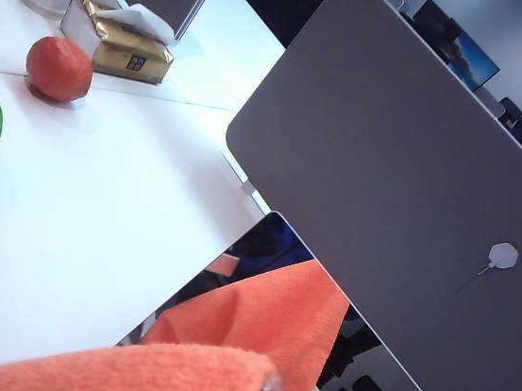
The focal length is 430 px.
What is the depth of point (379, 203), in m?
0.592
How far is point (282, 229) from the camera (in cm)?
29.0
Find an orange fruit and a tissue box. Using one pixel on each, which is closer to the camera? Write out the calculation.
Orange fruit: pixel (58, 66), depth ≈ 50.9 cm
Tissue box: pixel (122, 52), depth ≈ 64.9 cm
Compare the depths: 50.9 < 64.9
Closer: orange fruit
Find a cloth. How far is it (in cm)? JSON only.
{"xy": [261, 312], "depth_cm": 28.2}
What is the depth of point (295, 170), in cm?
65.9
